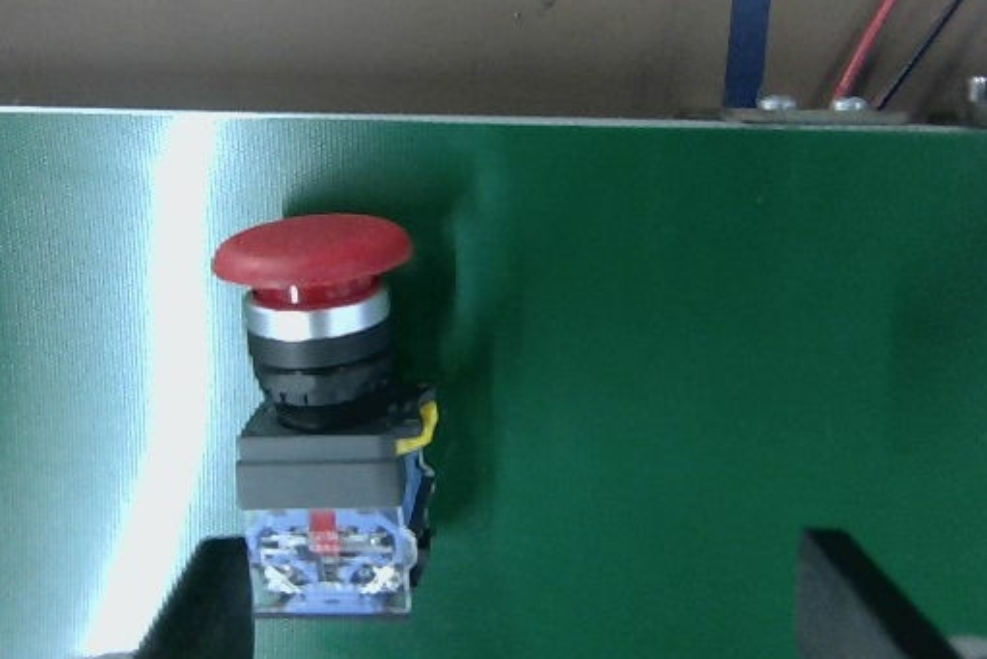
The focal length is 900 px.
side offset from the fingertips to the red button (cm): left 3.7
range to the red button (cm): 17.1
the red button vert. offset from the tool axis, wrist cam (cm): up 5.0
